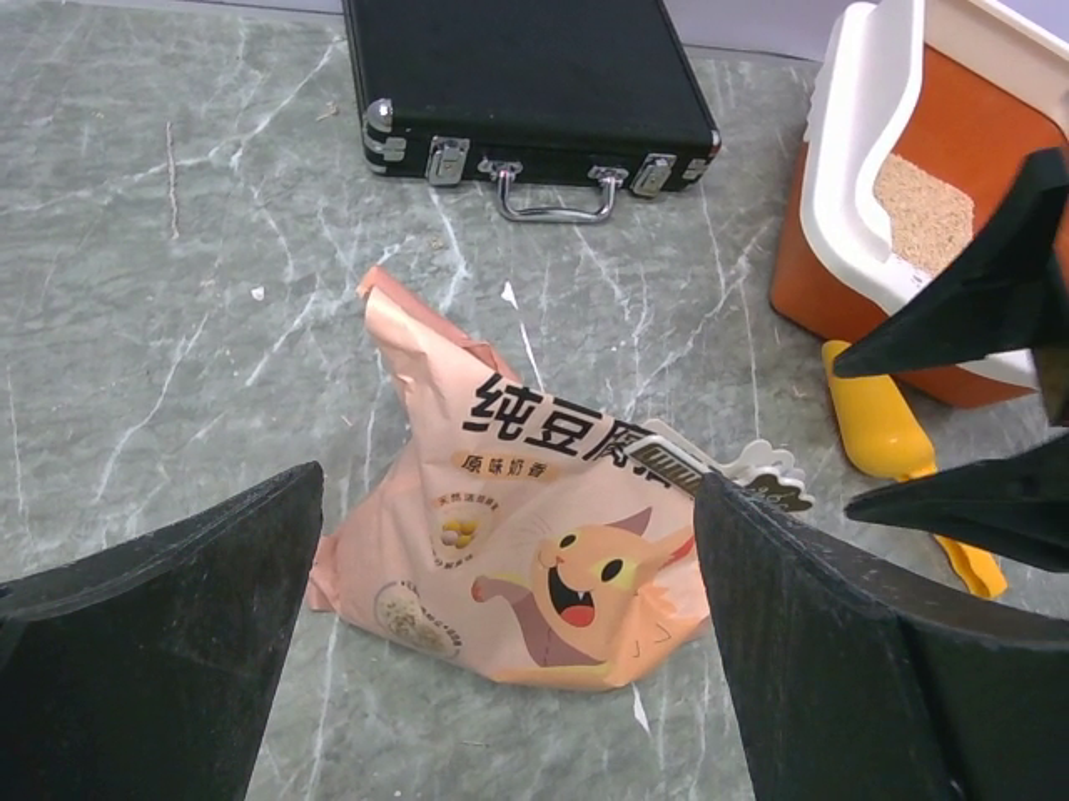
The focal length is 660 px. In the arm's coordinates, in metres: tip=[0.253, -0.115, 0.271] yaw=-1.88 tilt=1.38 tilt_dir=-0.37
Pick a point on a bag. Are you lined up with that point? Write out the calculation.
Bag: pixel (513, 551)
Where the gripper would land if it went straight down: (389, 625)
Error right in the picture ≈ 0.047 m
Error up in the picture ≈ 0.028 m
Picture right, in the arm's axes = (cos(yaw), sin(yaw)) = (cos(-1.88), sin(-1.88)) = (-0.304, -0.953)
Picture up, in the arm's axes = (-sin(yaw), cos(yaw)) = (0.953, -0.304)
Move = error right × picture right + error up × picture up = 0.047 × (-0.304, -0.953) + 0.028 × (0.953, -0.304) = (0.012, -0.053) m
Goal = tip + move = (0.253, -0.115) + (0.012, -0.053) = (0.265, -0.168) m
Length of the move = √(0.012² + (-0.053)²) = 0.054 m
Lined up (within 0.02 m)? 0.054 ≥ 0.02, so no
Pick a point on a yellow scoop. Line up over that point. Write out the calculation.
Yellow scoop: pixel (886, 441)
Where the gripper would land if it went straight down: (389, 625)
Error right in the picture ≈ 0.353 m
Error up in the picture ≈ 0.155 m
Picture right, in the arm's axes = (cos(yaw), sin(yaw)) = (cos(-1.88), sin(-1.88)) = (-0.304, -0.953)
Picture up, in the arm's axes = (-sin(yaw), cos(yaw)) = (0.953, -0.304)
Move = error right × picture right + error up × picture up = 0.353 × (-0.304, -0.953) + 0.155 × (0.953, -0.304) = (0.040, -0.384) m
Goal = tip + move = (0.253, -0.115) + (0.040, -0.384) = (0.293, -0.499) m
Length of the move = √(0.040² + (-0.384)²) = 0.386 m
Lined up to begin with (within 0.02 m)? 0.386 ≥ 0.02, so no
